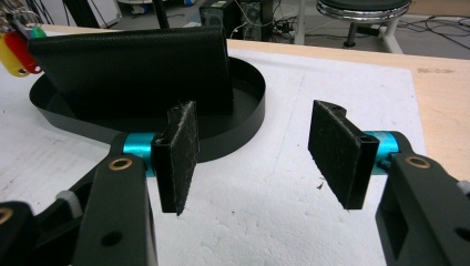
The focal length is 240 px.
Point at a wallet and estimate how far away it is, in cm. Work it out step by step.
Location: (123, 74)
Edges: (48, 77), (228, 69)
Apparent size = √((228 − 48)² + (77 − 69)²) = 180 px
True size ≈ 18.6 cm
Depth = focal length × true size / apparent size = 240 × 18.6 / 180 = 24.8 cm
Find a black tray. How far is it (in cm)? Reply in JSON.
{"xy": [221, 135], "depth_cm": 20.5}
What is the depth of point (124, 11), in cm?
261.7
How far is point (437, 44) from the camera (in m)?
1.53
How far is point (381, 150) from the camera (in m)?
0.08
